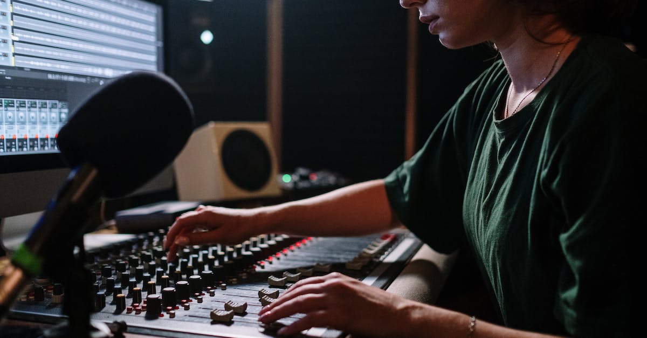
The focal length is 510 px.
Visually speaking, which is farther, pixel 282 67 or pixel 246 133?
pixel 282 67

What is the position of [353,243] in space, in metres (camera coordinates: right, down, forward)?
(0.07, 0.16, 1.11)

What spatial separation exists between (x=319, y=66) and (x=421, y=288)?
70.1 inches

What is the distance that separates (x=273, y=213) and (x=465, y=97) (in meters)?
0.48

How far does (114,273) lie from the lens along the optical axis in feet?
2.67

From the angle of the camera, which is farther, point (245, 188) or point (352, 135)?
point (352, 135)

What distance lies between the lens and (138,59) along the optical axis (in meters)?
1.24

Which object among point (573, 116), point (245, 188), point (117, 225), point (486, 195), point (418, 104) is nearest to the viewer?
point (573, 116)

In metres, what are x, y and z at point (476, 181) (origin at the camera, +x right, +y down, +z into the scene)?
(0.28, 0.02, 0.95)

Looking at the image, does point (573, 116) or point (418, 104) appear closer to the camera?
point (573, 116)

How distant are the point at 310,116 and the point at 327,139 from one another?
5.5 inches

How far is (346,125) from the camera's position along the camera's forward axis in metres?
2.46

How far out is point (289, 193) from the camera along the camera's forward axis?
1777 millimetres

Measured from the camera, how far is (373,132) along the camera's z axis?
241cm

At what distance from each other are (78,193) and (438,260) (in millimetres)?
763

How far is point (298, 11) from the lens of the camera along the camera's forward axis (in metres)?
2.48

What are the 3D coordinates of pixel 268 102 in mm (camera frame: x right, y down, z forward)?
(-269, -323, 2500)

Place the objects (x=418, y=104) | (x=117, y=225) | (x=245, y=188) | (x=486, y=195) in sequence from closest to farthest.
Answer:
(x=486, y=195), (x=117, y=225), (x=245, y=188), (x=418, y=104)

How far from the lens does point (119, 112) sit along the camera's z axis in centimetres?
53

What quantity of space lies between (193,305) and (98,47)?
27.2 inches

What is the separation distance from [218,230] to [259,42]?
65.5 inches

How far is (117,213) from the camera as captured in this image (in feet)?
4.09

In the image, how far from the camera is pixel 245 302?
656 millimetres
